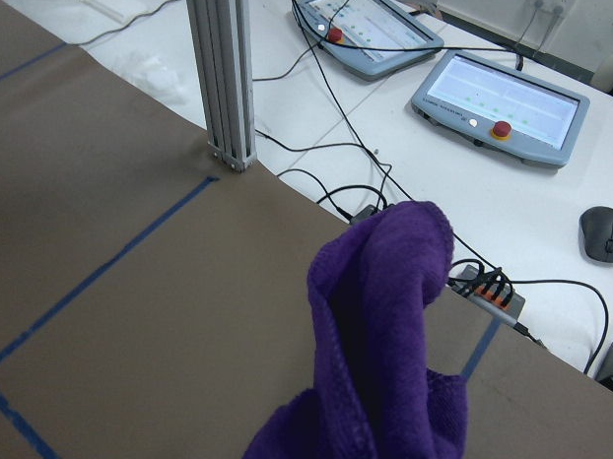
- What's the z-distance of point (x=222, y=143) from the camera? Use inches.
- 24.0 inches.
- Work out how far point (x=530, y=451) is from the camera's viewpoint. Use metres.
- 0.450 metres.
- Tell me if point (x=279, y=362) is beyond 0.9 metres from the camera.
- No.
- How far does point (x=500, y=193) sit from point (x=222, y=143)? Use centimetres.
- 47.3 centimetres.
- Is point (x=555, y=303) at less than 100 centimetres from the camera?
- Yes.
